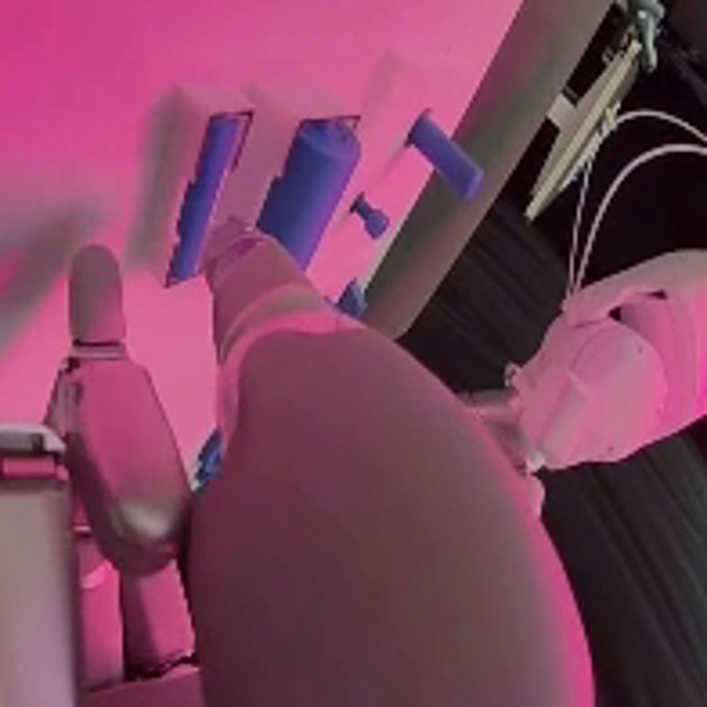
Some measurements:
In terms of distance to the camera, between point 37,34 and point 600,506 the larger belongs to point 600,506.
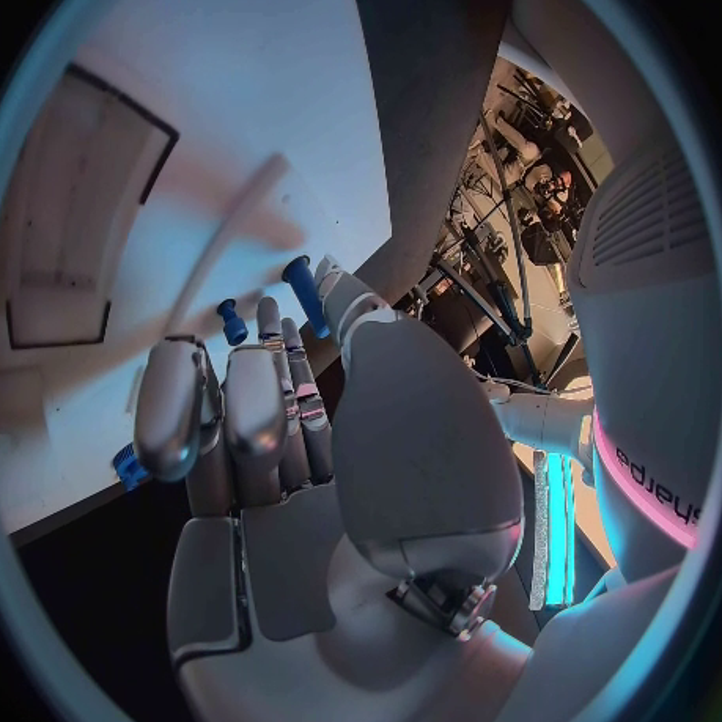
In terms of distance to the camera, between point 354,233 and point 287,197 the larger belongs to point 354,233.
